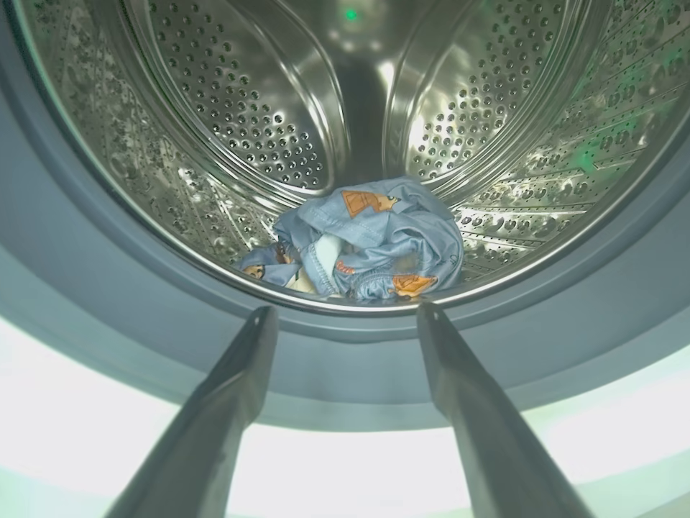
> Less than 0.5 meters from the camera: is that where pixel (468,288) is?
Yes
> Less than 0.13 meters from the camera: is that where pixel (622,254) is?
No
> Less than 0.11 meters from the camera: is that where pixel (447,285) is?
No
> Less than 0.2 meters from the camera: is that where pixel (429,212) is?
No
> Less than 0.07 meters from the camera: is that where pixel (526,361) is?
No
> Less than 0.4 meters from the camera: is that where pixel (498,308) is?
Yes
